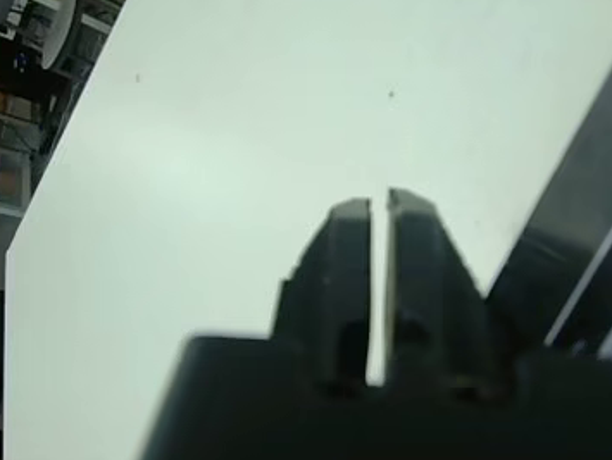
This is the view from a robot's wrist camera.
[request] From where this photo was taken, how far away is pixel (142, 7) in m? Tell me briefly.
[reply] Maybe 0.394m.
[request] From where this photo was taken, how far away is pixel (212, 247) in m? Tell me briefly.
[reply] Maybe 0.240m.
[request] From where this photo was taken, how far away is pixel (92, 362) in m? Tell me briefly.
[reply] Maybe 0.323m.
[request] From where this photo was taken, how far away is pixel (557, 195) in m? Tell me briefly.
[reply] Maybe 0.089m.
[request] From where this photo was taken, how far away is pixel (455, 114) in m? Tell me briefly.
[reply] Maybe 0.145m.
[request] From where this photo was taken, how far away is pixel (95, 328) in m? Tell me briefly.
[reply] Maybe 0.332m.
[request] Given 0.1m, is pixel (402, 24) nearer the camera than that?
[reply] No.
